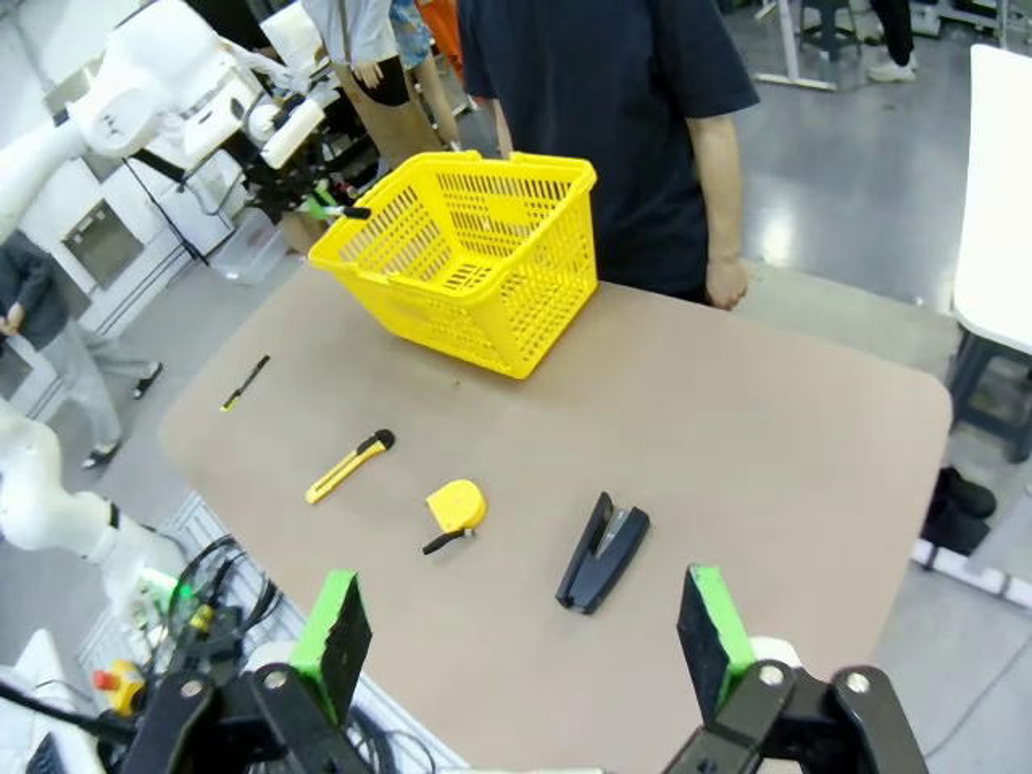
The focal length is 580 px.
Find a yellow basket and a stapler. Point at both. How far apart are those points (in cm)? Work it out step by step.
Yellow basket: pixel (471, 262), depth ≈ 94.2 cm
Stapler: pixel (615, 531), depth ≈ 56.9 cm
Gap across the image ≈ 39.9 cm
Depth gap = 94.2 − 56.9 = 37.3 cm
Total distance = √(gap across the image² + depth gap²) = √(39.9² + 37.3²) = 54.6 cm
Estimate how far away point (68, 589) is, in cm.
223.1
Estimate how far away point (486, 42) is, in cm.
78.5
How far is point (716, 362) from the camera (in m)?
0.664
